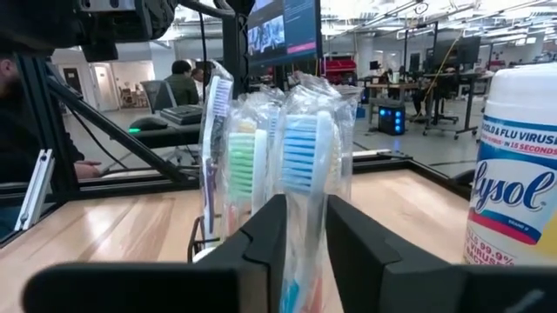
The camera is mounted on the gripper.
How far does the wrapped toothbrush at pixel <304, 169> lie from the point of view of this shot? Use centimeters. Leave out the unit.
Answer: 10.4
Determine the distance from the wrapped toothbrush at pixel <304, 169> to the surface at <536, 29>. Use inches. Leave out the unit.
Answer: 246.1
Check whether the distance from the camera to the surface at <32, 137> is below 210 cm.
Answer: yes
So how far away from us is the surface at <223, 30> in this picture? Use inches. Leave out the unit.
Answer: 20.8
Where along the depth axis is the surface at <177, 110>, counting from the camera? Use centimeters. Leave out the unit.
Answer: 119.0
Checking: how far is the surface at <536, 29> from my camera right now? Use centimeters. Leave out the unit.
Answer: 440.6
